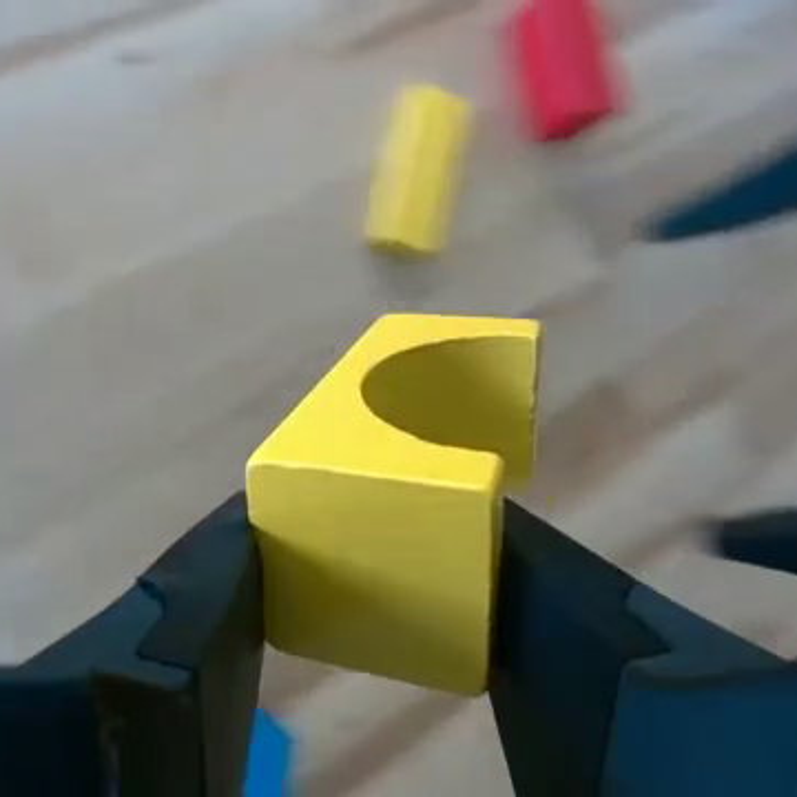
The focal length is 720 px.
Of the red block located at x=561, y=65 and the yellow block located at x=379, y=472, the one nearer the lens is the yellow block.
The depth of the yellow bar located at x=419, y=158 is 0.304 m.
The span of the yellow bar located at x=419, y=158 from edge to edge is 0.034 m.
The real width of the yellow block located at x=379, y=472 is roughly 0.030 m.
